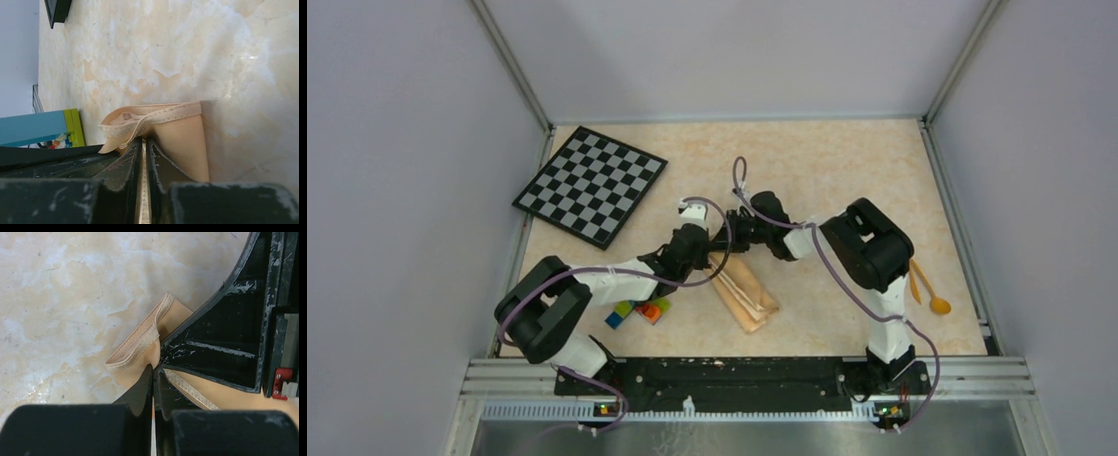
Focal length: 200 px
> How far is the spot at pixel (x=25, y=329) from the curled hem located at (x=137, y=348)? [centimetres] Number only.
9.8
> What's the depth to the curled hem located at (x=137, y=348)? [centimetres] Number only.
15.3
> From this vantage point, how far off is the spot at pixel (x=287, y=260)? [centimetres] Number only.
9.2
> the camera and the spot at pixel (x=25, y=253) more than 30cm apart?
nope
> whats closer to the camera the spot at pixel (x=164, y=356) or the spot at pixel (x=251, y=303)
spot at pixel (x=251, y=303)
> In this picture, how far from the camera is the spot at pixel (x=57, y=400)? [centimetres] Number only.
17.0
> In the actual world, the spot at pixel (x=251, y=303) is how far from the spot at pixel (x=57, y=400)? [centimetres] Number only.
16.3
